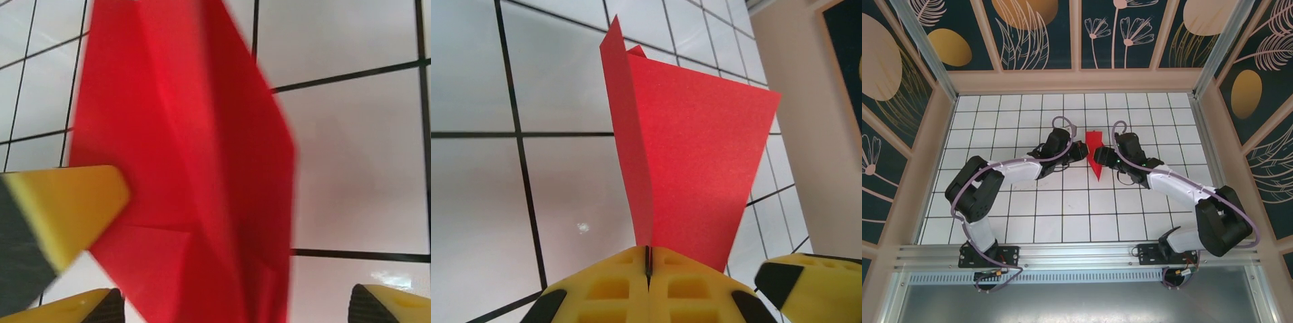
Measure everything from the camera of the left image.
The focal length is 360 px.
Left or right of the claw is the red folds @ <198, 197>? Left, that's it.
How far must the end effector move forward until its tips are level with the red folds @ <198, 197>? 4.8 cm ahead.
